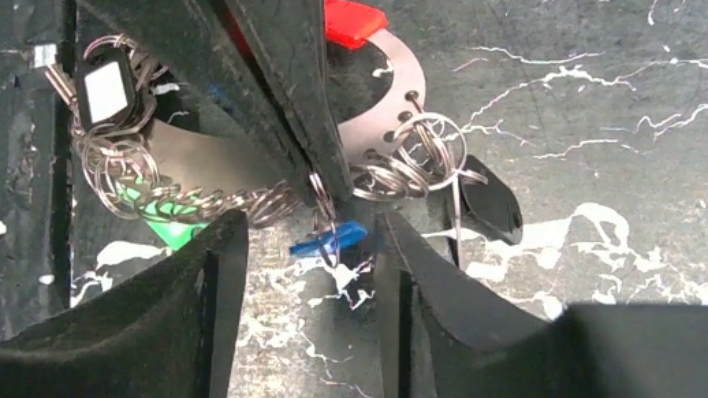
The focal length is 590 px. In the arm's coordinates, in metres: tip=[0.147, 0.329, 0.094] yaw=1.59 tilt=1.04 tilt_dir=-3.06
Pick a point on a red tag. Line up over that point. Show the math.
Red tag: at (356, 19)
Going straight down, the gripper lands at: (337, 232)
Gap right in the picture ≈ 0.009 m
Gap up in the picture ≈ 0.078 m
Picture right, in the arm's axes = (cos(yaw), sin(yaw)) = (cos(1.59), sin(1.59)) = (-0.019, 1.000)
Picture up, in the arm's axes = (-sin(yaw), cos(yaw)) = (-1.000, -0.019)
Move = gap right × picture right + gap up × picture up = 0.009 × (-0.019, 1.000) + 0.078 × (-1.000, -0.019) = (-0.078, 0.008) m
Target = tip + move = (0.147, 0.329) + (-0.078, 0.008) = (0.069, 0.337) m
Length of the move = √((-0.078)² + 0.008²) = 0.078 m
Lined up to begin with (within 0.02 m)? 0.078 ≥ 0.02, so no
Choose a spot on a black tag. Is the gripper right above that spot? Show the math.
Black tag: at (105, 85)
Going straight down, the gripper lands at: (337, 232)
Gap right in the picture ≈ -0.076 m
Gap up in the picture ≈ 0.049 m
Picture right, in the arm's axes = (cos(yaw), sin(yaw)) = (cos(1.59), sin(1.59)) = (-0.019, 1.000)
Picture up, in the arm's axes = (-sin(yaw), cos(yaw)) = (-1.000, -0.019)
Move = gap right × picture right + gap up × picture up = -0.076 × (-0.019, 1.000) + 0.049 × (-1.000, -0.019) = (-0.048, -0.077) m
Target = tip + move = (0.147, 0.329) + (-0.048, -0.077) = (0.099, 0.252) m
Length of the move = √((-0.048)² + (-0.077)²) = 0.091 m
Lined up (within 0.02 m)? 0.091 ≥ 0.02, so no
